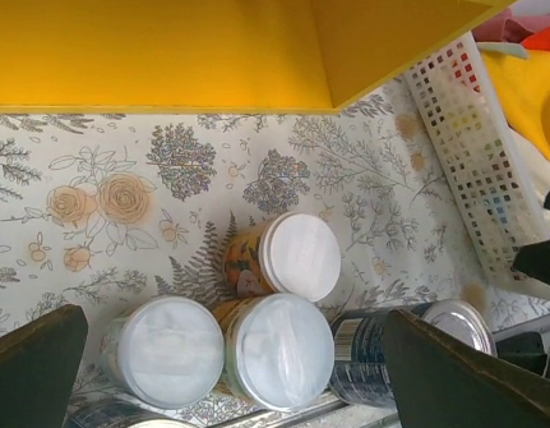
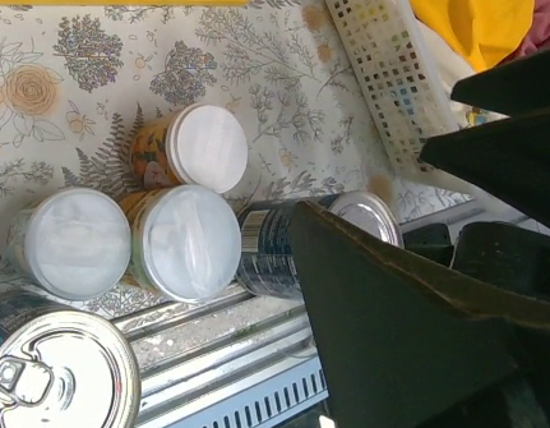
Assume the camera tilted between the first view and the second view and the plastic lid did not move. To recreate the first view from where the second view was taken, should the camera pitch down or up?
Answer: up
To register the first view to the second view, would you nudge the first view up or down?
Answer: up
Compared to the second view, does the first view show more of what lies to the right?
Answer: no
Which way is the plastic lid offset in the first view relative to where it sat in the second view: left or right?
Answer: right
